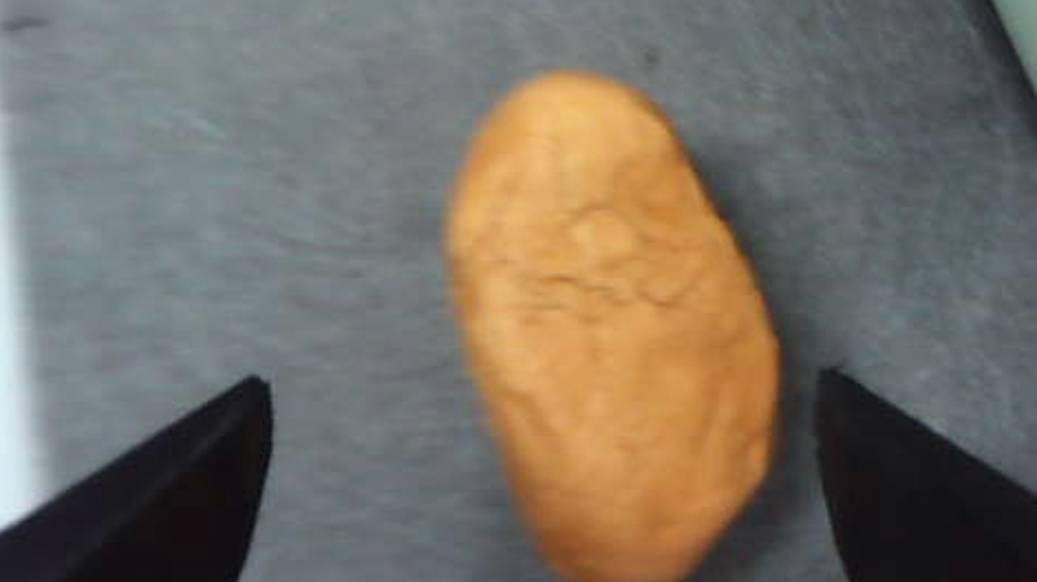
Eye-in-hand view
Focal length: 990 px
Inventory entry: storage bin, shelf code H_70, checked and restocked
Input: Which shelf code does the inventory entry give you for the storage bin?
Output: H_70
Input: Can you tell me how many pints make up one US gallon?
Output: 8 pints
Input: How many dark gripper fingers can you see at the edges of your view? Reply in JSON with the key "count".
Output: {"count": 2}
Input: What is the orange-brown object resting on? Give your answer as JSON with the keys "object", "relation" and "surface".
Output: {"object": "orange-brown oblong object", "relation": "on", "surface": "grey surface"}
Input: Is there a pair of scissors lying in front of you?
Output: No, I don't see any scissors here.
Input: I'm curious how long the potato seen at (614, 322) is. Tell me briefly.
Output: Probably 8.6 cm.
